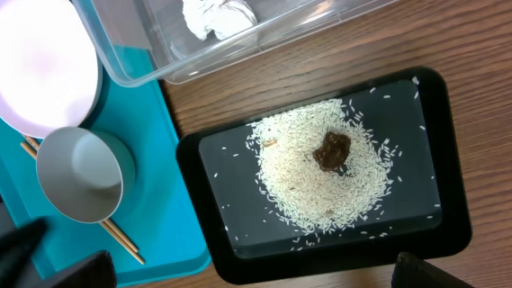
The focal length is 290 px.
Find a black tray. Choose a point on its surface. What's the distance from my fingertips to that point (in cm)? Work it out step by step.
Where the fingertips would meet: pixel (251, 268), depth: about 9.5 cm
Black tray: pixel (423, 221), depth: about 31.9 cm
Forward = object depth - fingertip depth = 31.9 - 9.5 = 22.4 cm
Right of the fingertips: about 18.8 cm
Down from the fingertips: about 3.2 cm
Straight-line distance = sqrt(forward^2 + right^2 + down^2) = sqrt(22.4^2 + 18.8^2 + 3.2^2) = 29.4 cm
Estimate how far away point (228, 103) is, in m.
0.337
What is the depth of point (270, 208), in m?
0.352
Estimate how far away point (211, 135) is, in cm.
34.7
